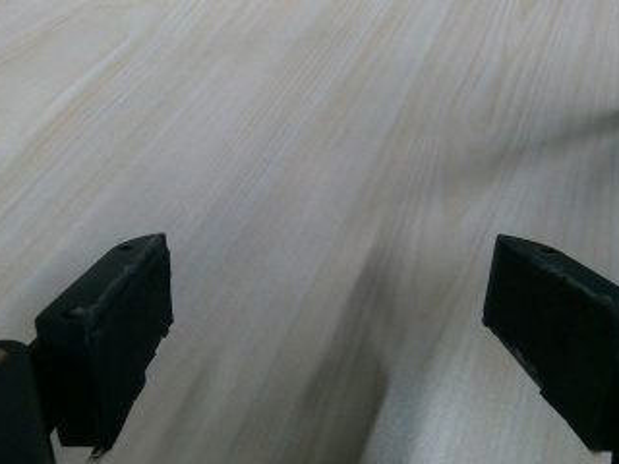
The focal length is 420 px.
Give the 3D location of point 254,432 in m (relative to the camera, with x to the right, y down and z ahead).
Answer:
(-0.016, 0.057, 0.119)

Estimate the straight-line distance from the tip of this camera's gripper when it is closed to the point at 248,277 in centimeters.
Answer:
3.7

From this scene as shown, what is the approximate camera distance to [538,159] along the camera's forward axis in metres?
0.184

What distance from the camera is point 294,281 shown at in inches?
5.58

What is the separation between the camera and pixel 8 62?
166mm

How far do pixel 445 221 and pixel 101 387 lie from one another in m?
0.132

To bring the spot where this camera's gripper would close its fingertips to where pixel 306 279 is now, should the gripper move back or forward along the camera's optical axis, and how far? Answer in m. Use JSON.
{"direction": "forward", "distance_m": 0.029}

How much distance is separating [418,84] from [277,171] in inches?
3.32

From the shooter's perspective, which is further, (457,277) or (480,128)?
(480,128)

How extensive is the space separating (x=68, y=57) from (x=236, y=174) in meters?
0.092

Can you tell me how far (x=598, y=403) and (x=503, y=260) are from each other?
0.104 feet

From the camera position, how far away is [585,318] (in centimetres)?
7.2

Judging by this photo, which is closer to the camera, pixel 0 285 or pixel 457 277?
pixel 0 285

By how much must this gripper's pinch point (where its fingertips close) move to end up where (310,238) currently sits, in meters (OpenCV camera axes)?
(-0.005, -0.005, 0.036)

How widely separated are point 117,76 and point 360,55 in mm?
110

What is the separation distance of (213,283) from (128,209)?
1.61 inches

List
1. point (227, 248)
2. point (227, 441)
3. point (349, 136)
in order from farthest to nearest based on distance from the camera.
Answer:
point (349, 136)
point (227, 248)
point (227, 441)

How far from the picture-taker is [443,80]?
0.653 ft

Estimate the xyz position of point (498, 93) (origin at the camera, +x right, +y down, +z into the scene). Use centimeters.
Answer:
(8.8, -6.5, 20.0)

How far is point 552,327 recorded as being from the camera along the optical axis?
0.259 feet

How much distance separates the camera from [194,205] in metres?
0.149

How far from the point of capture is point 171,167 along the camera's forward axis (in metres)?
0.155

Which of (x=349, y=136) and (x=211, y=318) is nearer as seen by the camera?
(x=211, y=318)

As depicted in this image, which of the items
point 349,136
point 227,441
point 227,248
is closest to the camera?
point 227,441

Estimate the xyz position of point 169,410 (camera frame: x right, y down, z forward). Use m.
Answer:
(-0.040, 0.051, 0.118)

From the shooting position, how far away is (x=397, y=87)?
19.2 cm

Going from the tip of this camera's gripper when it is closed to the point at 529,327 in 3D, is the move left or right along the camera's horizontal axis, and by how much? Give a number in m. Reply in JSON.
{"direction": "right", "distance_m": 0.039}
